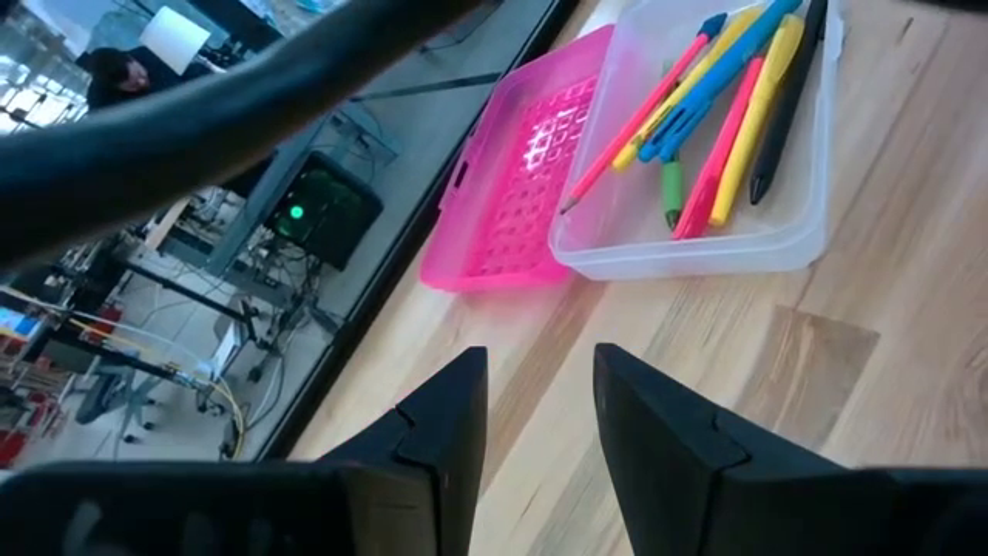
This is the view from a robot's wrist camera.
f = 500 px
tool-frame move to the black pen: 13.3 cm right; 4.6 cm up; 16.8 cm forward.
the pink highlighter in-plane end effector correction: 9.1 cm right; 0.5 cm up.
the pink pencil at (712,28) position wrt fingertips: 12.7 cm right; 10.1 cm up; 25.9 cm forward.
gripper advance to level with the pink highlighter: 15.4 cm.
